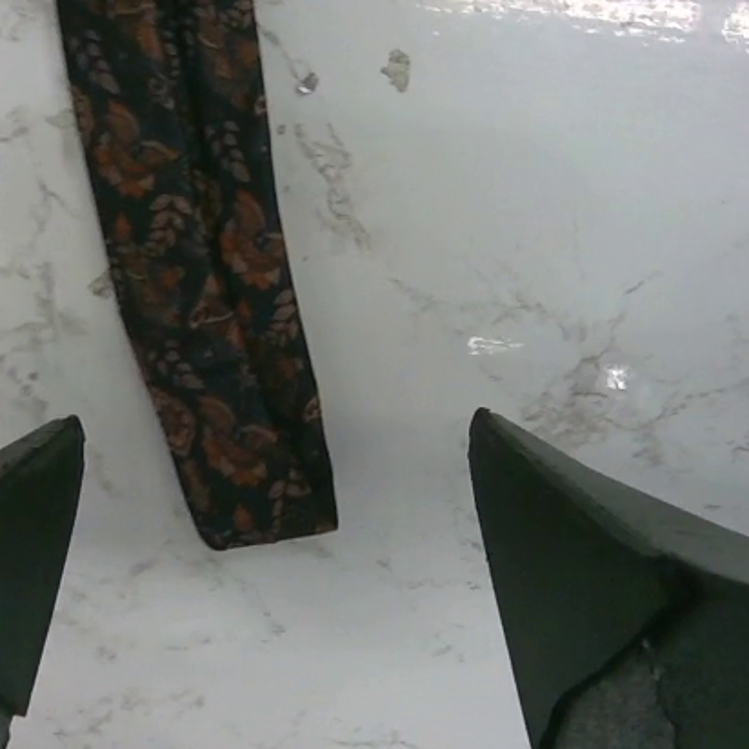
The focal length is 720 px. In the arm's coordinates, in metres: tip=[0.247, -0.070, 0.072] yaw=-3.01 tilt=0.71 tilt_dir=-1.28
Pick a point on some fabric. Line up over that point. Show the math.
Fabric: at (155, 6)
Going straight down, the gripper lands at: (301, 375)
Offset right in the picture ≈ -0.038 m
Offset up in the picture ≈ 0.099 m
Picture right, in the arm's axes = (cos(yaw), sin(yaw)) = (cos(-3.01), sin(-3.01)) = (-0.991, -0.131)
Picture up, in the arm's axes = (-sin(yaw), cos(yaw)) = (0.131, -0.991)
Move = offset right × picture right + offset up × picture up = -0.038 × (-0.991, -0.131) + 0.099 × (0.131, -0.991) = (0.051, -0.093) m
New position = tip + move = (0.247, -0.070) + (0.051, -0.093) = (0.298, -0.163) m
Distance to move = √(0.051² + (-0.093)²) = 0.106 m
Lined up before moving (within 0.02 m)? 0.106 ≥ 0.02, so no
